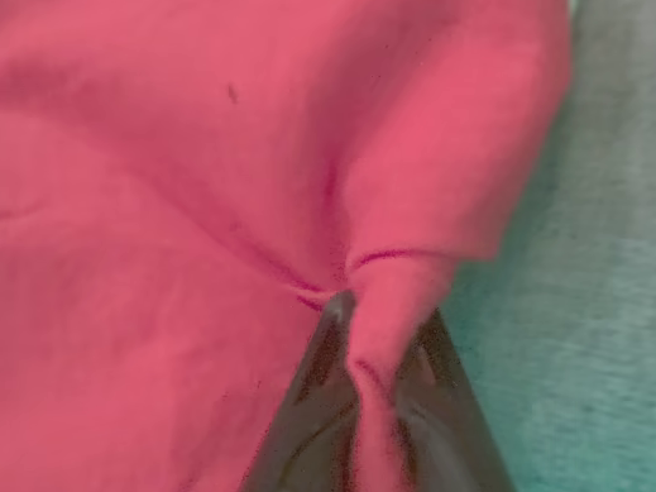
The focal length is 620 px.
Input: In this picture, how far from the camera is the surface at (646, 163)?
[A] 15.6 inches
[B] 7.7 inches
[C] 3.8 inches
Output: C
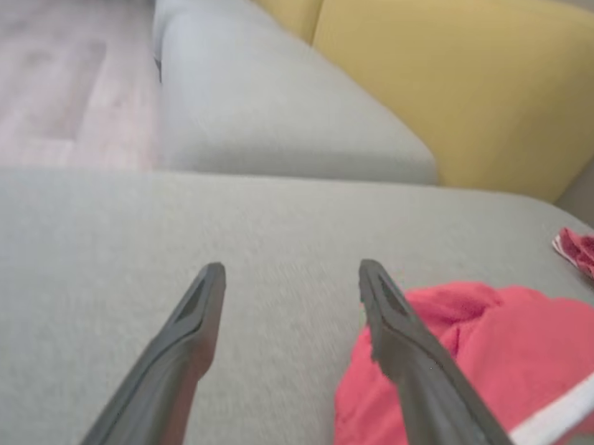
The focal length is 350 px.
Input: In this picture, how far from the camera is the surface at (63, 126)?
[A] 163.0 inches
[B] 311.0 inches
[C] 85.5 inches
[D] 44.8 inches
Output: D
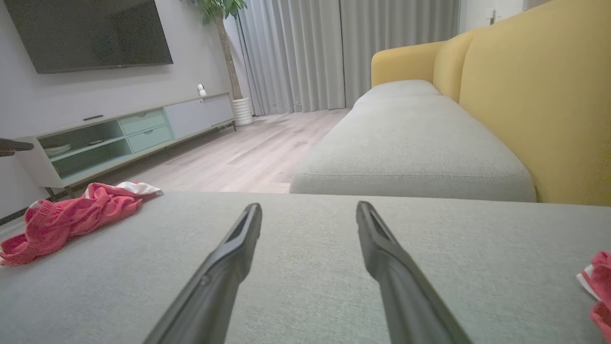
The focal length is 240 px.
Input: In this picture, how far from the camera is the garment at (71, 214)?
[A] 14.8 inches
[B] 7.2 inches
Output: A
